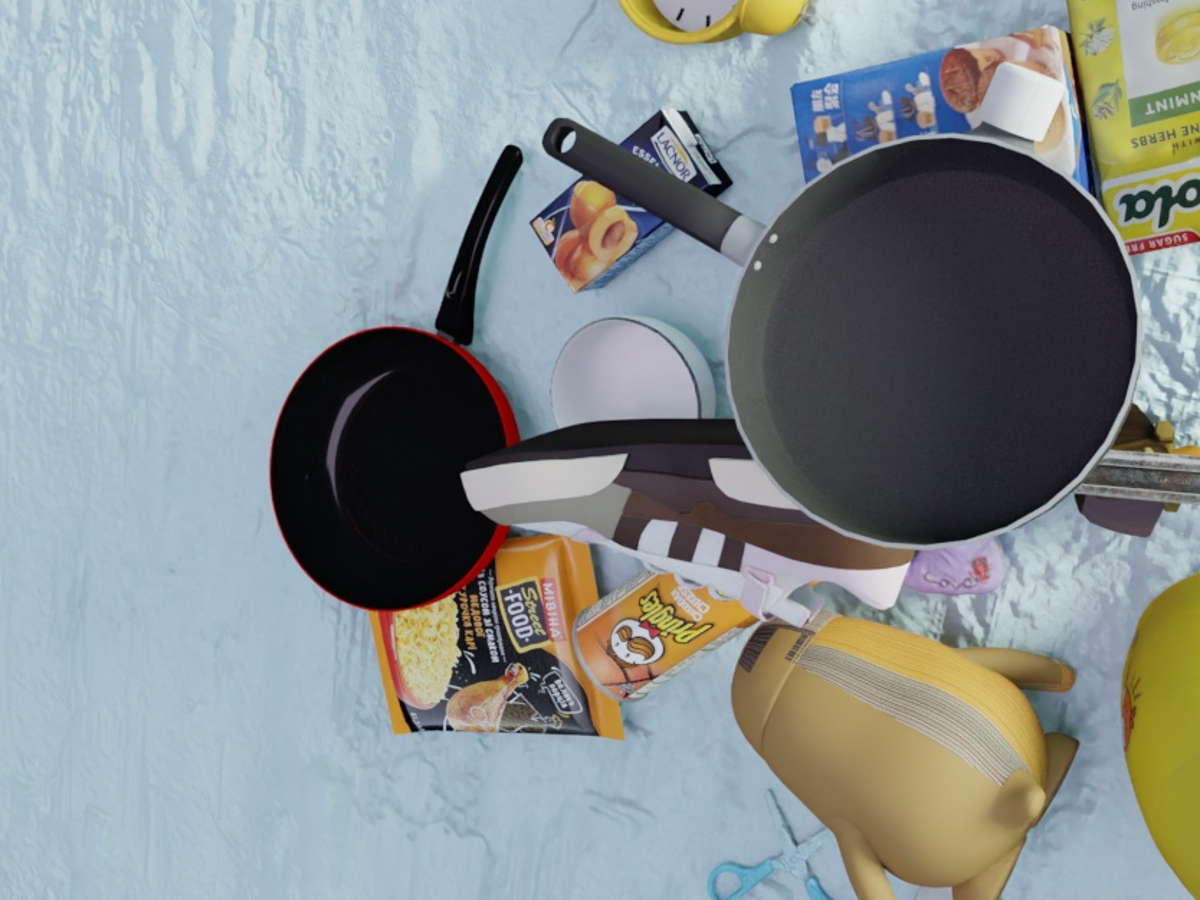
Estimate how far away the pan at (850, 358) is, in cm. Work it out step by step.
Endpoints: (549, 125), (1109, 445)
Actual size ≈ 33.6 cm
Size in the image = √((1109 - 549)² + (445 - 125)²) = 645 px
Focal length ≈ 1320 px
Distance = focal length × actual size / size in the image = 1320 × 33.6 / 645 = 68.8 cm
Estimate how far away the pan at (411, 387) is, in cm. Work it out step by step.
Endpoints: (499, 155), (490, 561)
Actual size ≈ 29.9 cm
Size in the image = √((499 - 490)² + (561 - 155)²) = 406 px
Distance = focal length × actual size / size in the image = 1320 × 29.9 / 406 = 97.2 cm
